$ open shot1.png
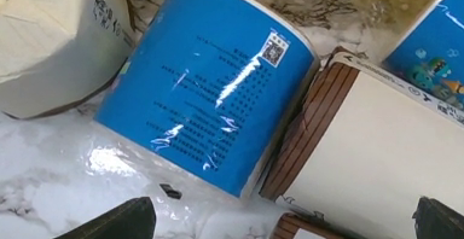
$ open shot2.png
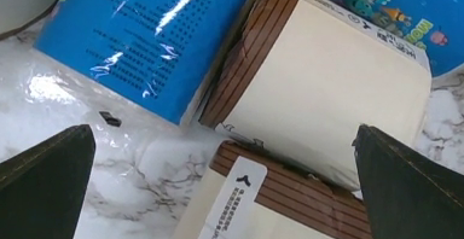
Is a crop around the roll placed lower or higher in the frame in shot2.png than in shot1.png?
Higher.
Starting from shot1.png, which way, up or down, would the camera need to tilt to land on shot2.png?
Down.
